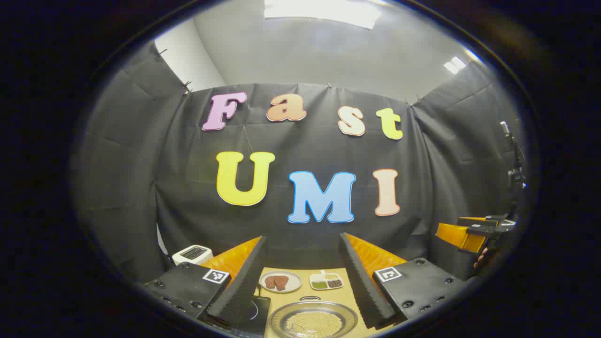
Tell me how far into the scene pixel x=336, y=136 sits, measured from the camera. 85.2 centimetres
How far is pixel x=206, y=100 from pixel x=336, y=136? 95.9 centimetres
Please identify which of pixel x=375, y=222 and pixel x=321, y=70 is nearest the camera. pixel x=375, y=222
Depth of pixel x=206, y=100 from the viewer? 81.8 centimetres
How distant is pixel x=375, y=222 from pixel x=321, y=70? 225.2 centimetres
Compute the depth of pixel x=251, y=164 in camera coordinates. 79.3 centimetres
